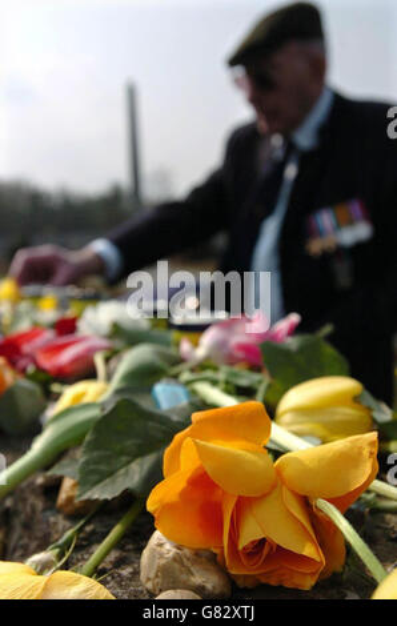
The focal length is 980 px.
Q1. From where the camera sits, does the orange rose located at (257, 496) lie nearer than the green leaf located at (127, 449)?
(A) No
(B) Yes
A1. (B) Yes

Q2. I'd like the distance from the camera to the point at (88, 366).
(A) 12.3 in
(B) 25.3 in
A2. (B) 25.3 in

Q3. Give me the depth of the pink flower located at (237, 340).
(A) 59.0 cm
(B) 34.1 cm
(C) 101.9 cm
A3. (A) 59.0 cm

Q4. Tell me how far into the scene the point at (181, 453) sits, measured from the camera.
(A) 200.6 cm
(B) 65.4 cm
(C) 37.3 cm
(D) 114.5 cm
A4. (C) 37.3 cm

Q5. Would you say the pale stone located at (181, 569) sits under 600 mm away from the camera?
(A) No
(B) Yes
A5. (B) Yes

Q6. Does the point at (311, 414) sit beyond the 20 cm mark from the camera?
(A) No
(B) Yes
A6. (B) Yes

